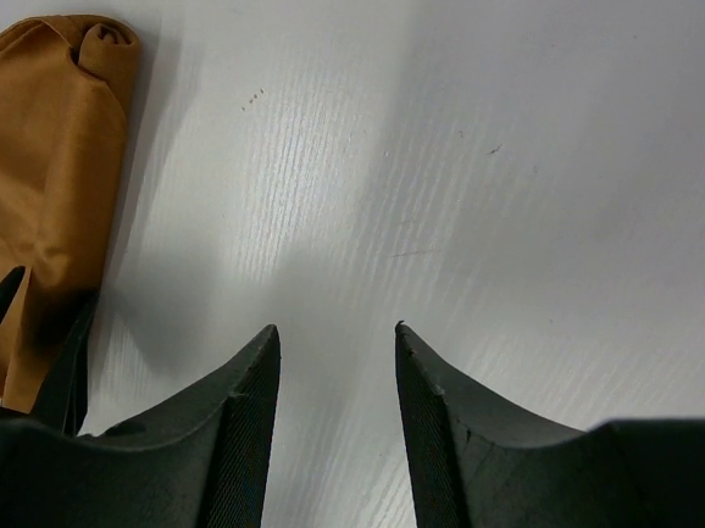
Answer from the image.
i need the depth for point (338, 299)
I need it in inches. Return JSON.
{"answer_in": 8.8}
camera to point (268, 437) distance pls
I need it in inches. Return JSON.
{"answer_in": 4.7}
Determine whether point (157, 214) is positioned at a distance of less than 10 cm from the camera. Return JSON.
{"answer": false}
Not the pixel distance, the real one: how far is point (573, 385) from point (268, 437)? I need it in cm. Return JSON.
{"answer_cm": 13.8}
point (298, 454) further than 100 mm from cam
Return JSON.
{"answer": true}
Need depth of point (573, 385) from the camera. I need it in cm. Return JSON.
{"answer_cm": 19.9}
